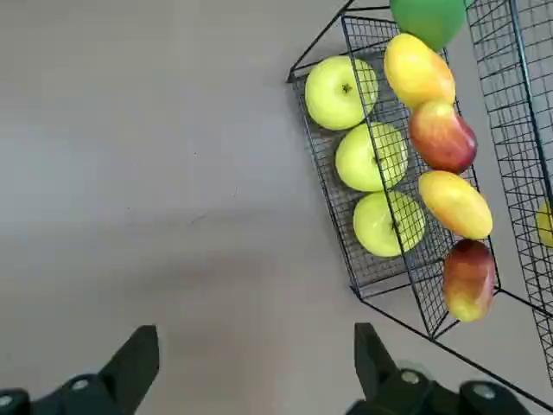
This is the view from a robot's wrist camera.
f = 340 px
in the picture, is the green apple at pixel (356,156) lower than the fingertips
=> No.
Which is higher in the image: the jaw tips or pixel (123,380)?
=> The jaw tips.
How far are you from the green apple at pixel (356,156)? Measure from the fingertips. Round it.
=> 15 in.
